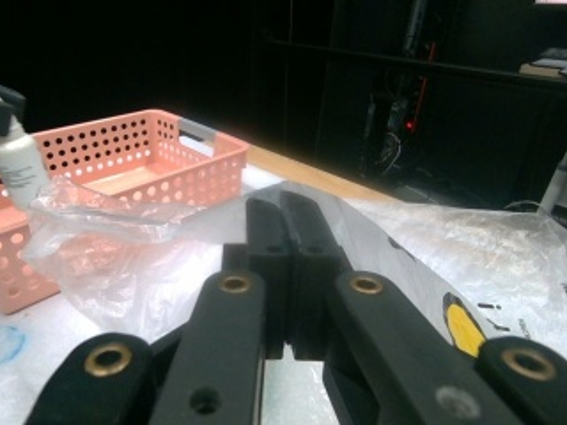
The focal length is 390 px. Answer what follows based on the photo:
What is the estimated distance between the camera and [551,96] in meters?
0.897

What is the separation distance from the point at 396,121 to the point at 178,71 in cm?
117.4

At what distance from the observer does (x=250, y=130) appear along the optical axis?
5.076 ft

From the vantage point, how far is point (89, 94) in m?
0.963

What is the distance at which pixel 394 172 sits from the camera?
2090 millimetres

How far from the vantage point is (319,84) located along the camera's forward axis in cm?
154.3

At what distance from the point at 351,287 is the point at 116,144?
1.711 feet

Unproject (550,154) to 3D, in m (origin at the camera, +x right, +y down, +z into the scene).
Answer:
(0.958, -0.208, 1.479)

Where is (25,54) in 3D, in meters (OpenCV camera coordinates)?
(-0.577, -0.356, 0.807)

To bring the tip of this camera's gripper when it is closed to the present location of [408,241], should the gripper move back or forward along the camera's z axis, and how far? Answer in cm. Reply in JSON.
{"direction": "forward", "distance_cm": 20.6}

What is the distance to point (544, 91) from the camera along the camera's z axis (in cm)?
90.0

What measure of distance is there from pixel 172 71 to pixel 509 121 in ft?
4.419

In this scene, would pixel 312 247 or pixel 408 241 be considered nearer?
pixel 312 247

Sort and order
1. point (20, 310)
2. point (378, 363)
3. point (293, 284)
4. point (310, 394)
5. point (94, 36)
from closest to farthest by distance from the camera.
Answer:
point (378, 363)
point (293, 284)
point (310, 394)
point (20, 310)
point (94, 36)

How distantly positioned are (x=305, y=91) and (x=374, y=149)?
2.015 ft

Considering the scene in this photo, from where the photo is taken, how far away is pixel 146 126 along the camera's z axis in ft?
1.787

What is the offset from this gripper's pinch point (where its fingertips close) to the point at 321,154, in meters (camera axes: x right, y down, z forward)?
(0.168, -0.264, 1.633)

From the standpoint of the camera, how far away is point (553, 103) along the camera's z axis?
143.3 cm

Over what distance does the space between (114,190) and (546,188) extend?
1.574 m

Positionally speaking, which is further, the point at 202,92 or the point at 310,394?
the point at 202,92

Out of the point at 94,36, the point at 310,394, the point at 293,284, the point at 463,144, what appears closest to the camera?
the point at 293,284

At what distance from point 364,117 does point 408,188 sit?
43.1cm

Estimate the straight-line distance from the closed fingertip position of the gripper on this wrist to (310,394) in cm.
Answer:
18.3

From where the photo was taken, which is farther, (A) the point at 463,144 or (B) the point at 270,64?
(A) the point at 463,144

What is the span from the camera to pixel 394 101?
191.7 cm

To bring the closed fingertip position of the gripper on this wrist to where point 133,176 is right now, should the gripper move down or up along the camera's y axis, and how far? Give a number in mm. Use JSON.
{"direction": "up", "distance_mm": 58}

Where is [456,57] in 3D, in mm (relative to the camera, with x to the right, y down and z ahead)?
(810, -733, 1894)
